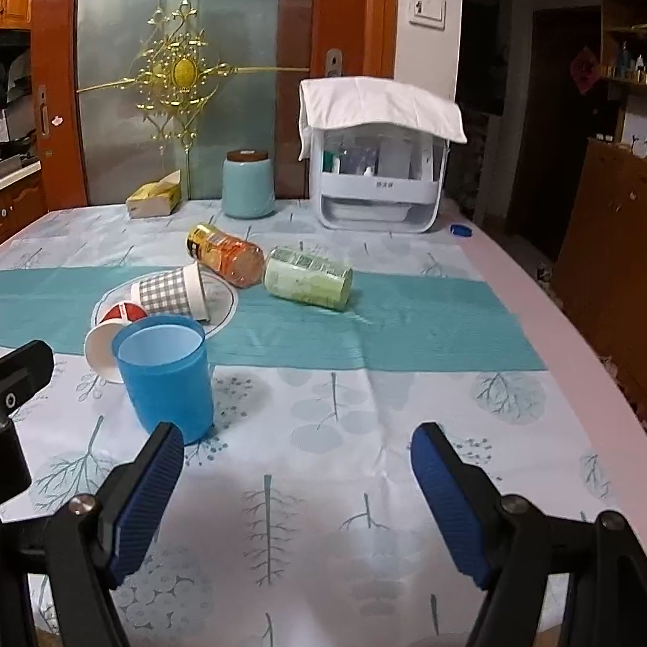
How long do you think the green labelled bottle is? No need to be exact.
Somewhere around 11 centimeters.
Can I get the width of the green labelled bottle? No need to be exact.
About 6 centimeters across.
distance camera the teal jar
No need to be exact.
Somewhere near 73 centimeters.
